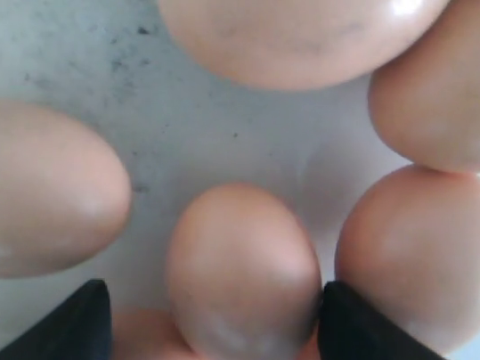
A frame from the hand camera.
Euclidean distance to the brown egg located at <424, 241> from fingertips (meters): 0.055
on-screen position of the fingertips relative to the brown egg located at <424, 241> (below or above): below
